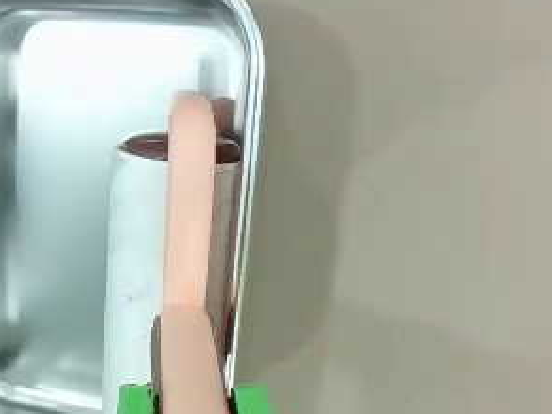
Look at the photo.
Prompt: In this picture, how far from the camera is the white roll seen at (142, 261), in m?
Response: Close to 0.196 meters.

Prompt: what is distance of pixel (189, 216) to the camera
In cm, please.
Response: Maybe 16.5 centimeters.

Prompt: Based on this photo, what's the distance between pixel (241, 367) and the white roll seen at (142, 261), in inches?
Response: ~3.3 inches

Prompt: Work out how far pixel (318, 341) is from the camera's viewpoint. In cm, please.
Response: About 25.6 centimeters from the camera.

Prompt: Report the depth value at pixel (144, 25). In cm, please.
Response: 23.8 centimeters.

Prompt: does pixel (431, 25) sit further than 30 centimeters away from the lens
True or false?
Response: false

